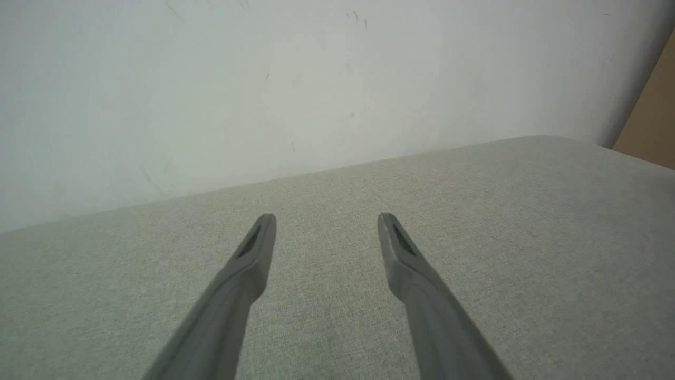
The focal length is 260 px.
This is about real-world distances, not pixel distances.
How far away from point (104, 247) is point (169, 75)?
0.888 feet

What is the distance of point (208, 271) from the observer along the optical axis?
193 millimetres

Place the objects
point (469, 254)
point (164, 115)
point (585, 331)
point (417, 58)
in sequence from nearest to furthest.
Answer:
point (585, 331) < point (469, 254) < point (164, 115) < point (417, 58)

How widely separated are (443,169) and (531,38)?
0.476 m

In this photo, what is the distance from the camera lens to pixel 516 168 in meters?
0.339

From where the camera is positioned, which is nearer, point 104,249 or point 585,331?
point 585,331

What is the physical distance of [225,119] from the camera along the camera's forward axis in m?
0.431

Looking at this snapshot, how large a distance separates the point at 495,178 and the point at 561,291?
0.167m

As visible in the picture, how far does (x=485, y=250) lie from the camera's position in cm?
20.9

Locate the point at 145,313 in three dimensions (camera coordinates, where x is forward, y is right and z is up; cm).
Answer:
(16.5, -12.7, -7.4)

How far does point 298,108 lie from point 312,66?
7.6 centimetres

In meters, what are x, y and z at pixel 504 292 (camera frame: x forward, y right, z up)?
(0.177, 0.117, -0.064)

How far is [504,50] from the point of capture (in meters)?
0.539

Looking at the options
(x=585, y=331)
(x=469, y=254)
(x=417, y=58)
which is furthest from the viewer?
(x=417, y=58)

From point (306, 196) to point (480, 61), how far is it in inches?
20.23

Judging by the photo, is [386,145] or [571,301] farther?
[386,145]

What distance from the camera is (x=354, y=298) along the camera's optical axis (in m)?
0.172

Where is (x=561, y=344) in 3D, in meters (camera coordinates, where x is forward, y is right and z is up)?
(0.149, 0.136, -0.087)

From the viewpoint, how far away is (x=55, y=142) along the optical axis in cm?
35.4

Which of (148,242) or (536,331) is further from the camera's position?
(148,242)

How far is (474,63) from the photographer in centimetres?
53.5

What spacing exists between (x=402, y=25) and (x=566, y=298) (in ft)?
1.547

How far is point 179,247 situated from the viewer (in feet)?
0.712
